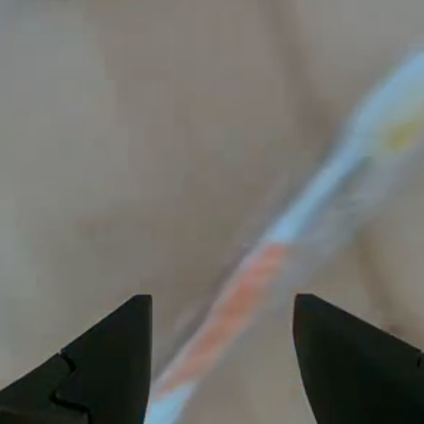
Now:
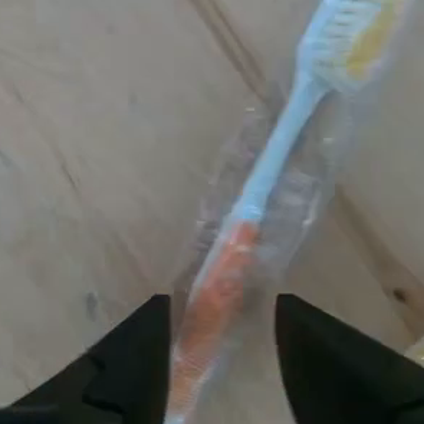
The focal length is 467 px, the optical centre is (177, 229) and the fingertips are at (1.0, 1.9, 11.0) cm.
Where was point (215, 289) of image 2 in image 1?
[240, 292]
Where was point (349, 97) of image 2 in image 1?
[383, 164]
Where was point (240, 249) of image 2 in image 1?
[269, 264]
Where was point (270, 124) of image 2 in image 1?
[319, 169]
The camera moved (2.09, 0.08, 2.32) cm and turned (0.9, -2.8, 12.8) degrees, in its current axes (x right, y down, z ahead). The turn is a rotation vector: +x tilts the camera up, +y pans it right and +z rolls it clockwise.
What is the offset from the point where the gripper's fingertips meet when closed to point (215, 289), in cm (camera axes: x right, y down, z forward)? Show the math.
Match in image 1: (240, 292)
Lens distortion: small
Without the rotation = (240, 292) rotated by (-0.9, 2.8, -12.8) degrees = (277, 282)
Disparity in x = 277 - 215 = 62 px
Pixels from centre = 277 - 177 = 100 px
Depth = (focal length * move right - pixels from centre * move ahead) / disparity = (467 * 2.09 - 100 * 2.32) / 62 = (976.03 - 232) / 62 = 744.03 / 62 = 12.0 cm
Right of the camera = (x - centre x) * depth / focal length = (215 - 177) * 12.0 / 467 = 1.0 cm
Down from the camera = (y - centre y) * depth / focal length = (289 - 229) * 12.0 / 467 = 1.5 cm
Offset = (right, down, depth) - fingertips = (1.0, 1.5, 12.0) - (1.0, 1.9, 11.0) = (0.0, -0.4, 1.0) cm
Between the fingers? maybe
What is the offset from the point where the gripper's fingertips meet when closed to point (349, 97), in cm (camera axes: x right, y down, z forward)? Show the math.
Match in image 1: (383, 164)
Lens distortion: small
Without the rotation = (383, 164) rotated by (-0.9, 2.8, -12.8) degrees = (391, 123)
Disparity in x = 391 - 349 = 42 px
Pixels from centre = 391 - 177 = 214 px
Depth = (focal length * move right - pixels from centre * move ahead) / disparity = (467 * 2.09 - 214 * 2.32) / 42 = (976.03 - 496.48) / 42 = 479.55 / 42 = 11.4 cm
Right of the camera = (x - centre x) * depth / focal length = (349 - 177) * 11.4 / 467 = 4.2 cm
Down from the camera = (y - centre y) * depth / focal length = (97 - 229) * 11.4 / 467 = -3.2 cm
Offset = (right, down, depth) - fingertips = (4.2, -3.2, 11.4) - (1.0, 1.9, 11.0) = (3.2, -5.1, 0.4) cm
Between the fingers? no
